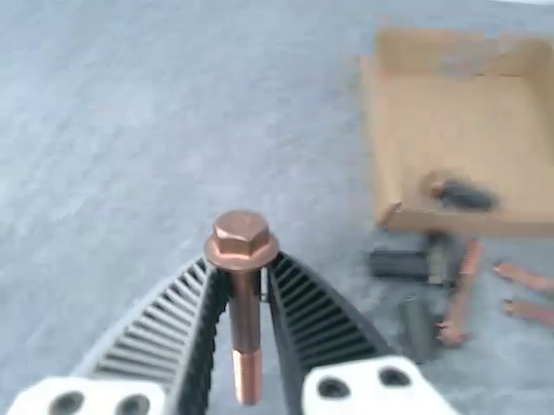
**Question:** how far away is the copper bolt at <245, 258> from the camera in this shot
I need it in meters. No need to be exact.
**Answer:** Maybe 0.11 meters.

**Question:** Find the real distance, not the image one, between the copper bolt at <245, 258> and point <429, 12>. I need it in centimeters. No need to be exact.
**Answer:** Best guess: 37 centimeters.

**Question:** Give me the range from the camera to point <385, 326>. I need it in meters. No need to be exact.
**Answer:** 0.23 meters from the camera.

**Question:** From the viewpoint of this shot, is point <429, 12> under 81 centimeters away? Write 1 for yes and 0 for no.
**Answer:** 1

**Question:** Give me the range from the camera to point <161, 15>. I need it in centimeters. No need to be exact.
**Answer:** 39 centimeters from the camera.

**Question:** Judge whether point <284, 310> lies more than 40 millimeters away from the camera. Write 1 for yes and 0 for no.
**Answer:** 1

